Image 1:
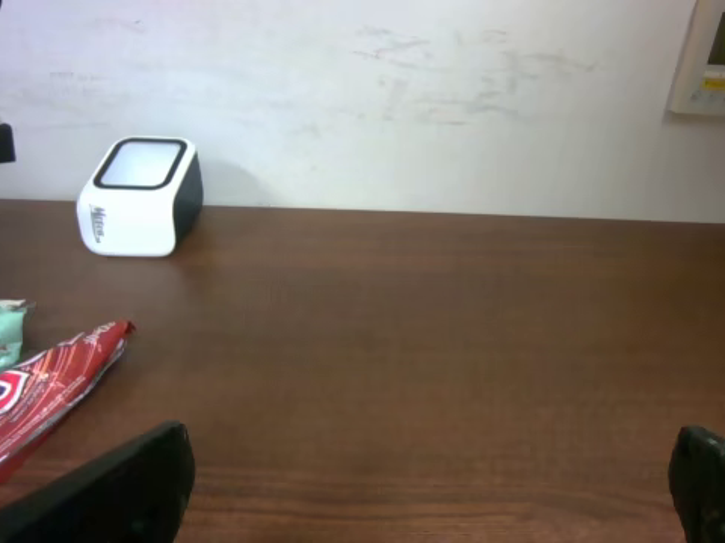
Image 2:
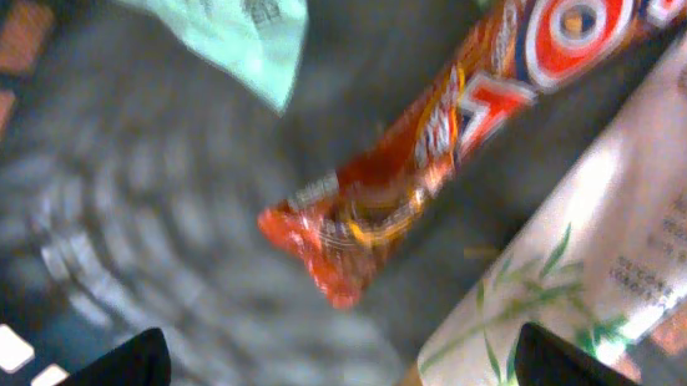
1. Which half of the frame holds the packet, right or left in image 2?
Right
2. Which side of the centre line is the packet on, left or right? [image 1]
Left
